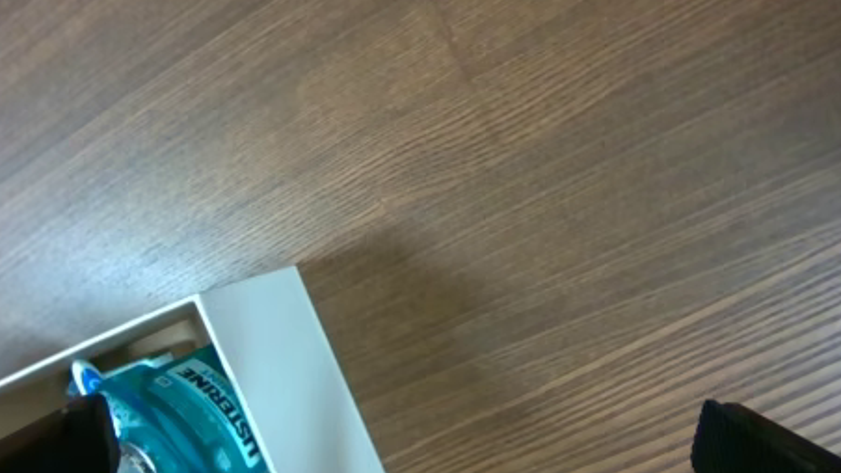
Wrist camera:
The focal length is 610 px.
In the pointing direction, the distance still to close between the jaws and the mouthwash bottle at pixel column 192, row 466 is 4 in.
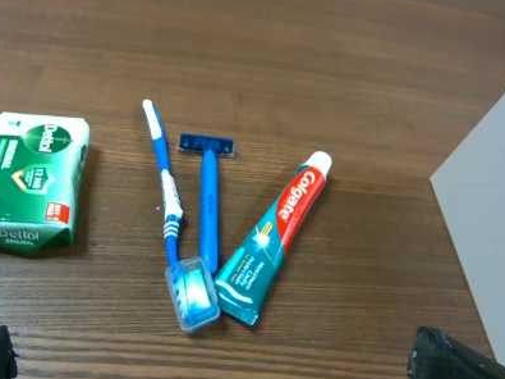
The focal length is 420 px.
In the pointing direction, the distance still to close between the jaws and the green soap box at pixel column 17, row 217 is 5 in.
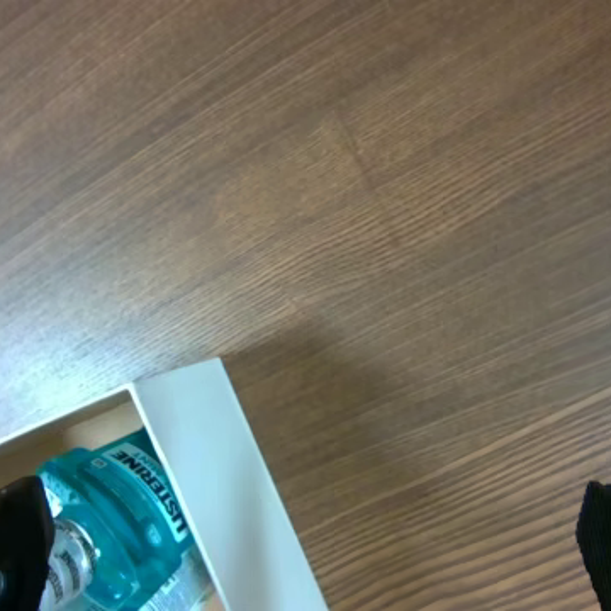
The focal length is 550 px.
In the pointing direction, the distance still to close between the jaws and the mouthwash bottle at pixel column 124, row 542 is 4 in.
